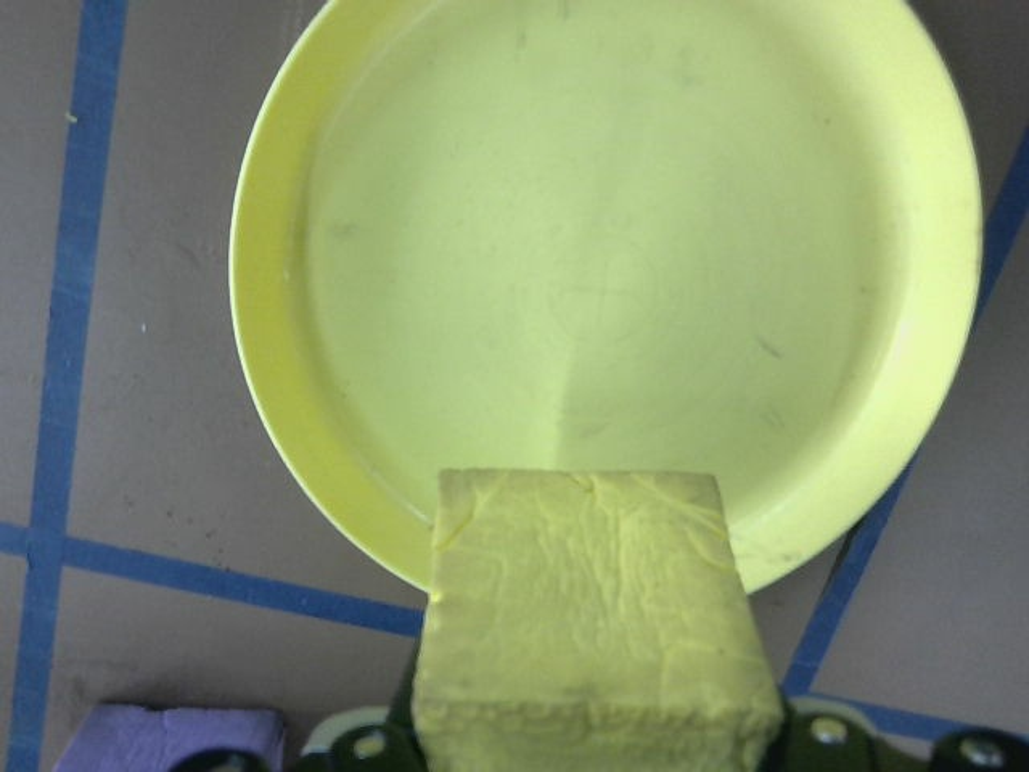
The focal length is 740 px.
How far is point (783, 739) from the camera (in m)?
0.118
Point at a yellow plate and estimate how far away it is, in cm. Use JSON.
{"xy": [549, 234], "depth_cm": 19.7}
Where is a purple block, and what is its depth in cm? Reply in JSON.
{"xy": [119, 739], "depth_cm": 22.4}
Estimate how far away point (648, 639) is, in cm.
14.1
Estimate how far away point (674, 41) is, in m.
0.182
